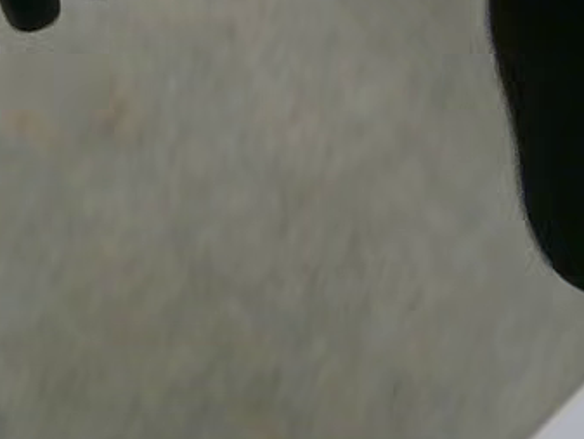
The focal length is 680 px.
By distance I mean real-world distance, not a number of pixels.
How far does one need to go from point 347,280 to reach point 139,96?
8.44 inches

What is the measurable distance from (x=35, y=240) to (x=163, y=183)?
0.338 ft

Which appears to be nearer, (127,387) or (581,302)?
(127,387)

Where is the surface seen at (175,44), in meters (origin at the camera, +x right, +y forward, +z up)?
(-0.091, 0.520, 0.136)

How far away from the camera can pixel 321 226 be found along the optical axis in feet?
1.766

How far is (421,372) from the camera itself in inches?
21.64

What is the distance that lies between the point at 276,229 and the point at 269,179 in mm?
39

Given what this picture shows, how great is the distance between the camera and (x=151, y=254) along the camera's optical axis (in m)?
0.501

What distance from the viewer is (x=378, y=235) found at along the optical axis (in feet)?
1.805

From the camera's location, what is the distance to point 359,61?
0.560m

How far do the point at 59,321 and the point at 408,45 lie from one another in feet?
1.163

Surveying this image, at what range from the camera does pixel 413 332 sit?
55.0cm

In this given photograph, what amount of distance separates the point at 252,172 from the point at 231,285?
0.289 ft

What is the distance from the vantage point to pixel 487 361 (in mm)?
565

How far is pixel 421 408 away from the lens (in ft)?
1.793

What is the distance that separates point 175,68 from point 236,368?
23.3 centimetres

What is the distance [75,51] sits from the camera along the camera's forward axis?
49.9 centimetres

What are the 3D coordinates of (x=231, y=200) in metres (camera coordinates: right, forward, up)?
(-0.047, 0.521, 0.015)

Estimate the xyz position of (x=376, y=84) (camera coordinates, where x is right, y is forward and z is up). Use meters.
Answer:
(0.068, 0.562, 0.111)

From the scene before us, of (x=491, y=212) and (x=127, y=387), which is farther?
(x=491, y=212)
